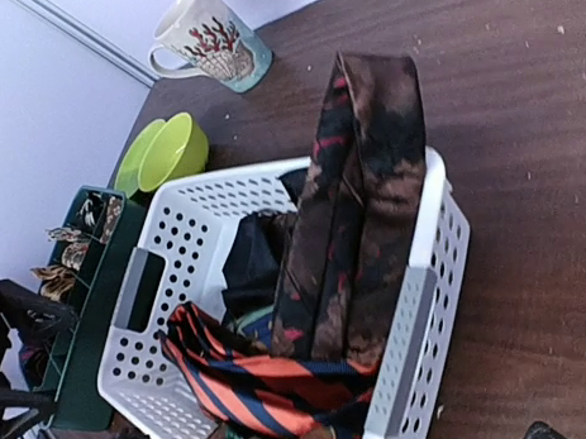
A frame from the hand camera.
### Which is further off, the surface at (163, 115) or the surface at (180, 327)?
The surface at (163, 115) is more distant.

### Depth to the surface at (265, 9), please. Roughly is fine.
Its depth is about 616mm.

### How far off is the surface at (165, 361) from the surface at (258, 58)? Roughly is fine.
~373mm

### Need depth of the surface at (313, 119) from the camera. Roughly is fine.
The surface at (313, 119) sits about 428mm away.

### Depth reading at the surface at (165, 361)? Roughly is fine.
398mm from the camera.

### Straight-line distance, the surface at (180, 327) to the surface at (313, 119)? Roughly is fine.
About 238mm, straight-line.

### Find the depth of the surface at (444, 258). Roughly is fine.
Roughly 231mm from the viewpoint.

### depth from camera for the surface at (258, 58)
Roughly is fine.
Maybe 521mm.

